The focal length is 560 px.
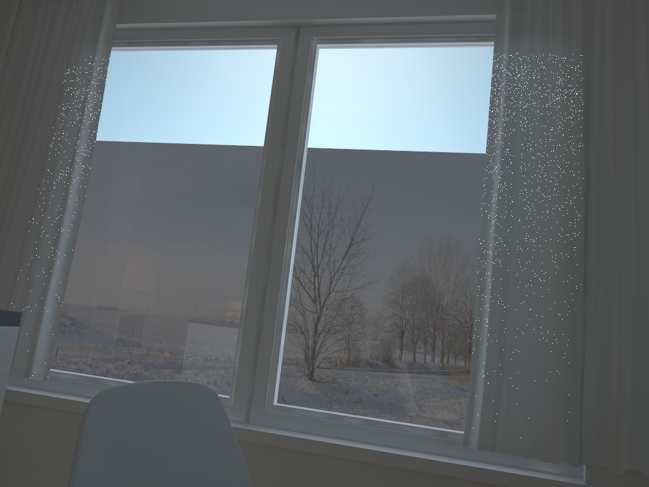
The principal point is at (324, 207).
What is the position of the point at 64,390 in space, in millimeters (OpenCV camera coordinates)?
(-1249, 876, 2699)

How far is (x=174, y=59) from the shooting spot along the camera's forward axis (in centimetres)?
301

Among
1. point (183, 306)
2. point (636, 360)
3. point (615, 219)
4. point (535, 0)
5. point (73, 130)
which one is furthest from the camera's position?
point (73, 130)

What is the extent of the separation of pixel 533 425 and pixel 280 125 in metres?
1.69

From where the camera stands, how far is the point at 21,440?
2629 millimetres

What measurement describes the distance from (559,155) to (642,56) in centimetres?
55

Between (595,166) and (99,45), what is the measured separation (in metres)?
2.47

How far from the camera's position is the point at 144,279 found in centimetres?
277

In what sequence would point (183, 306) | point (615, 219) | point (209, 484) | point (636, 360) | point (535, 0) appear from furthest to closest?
point (183, 306) > point (535, 0) > point (615, 219) > point (636, 360) > point (209, 484)

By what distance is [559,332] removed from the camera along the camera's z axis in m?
2.09

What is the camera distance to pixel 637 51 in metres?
2.33

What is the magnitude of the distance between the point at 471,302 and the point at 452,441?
56cm

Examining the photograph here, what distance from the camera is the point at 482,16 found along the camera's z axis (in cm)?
258

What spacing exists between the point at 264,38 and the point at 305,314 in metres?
1.41

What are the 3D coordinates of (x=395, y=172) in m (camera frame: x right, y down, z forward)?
(0.33, -0.17, 2.59)

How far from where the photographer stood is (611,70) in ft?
7.56

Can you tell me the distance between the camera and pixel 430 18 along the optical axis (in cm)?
264

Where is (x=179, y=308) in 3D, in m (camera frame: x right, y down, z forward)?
(-0.69, 0.48, 2.69)

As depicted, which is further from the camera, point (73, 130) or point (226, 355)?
point (73, 130)

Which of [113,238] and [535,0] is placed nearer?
[535,0]

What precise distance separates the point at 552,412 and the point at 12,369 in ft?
7.61

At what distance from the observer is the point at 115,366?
2701mm

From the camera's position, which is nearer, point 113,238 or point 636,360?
point 636,360
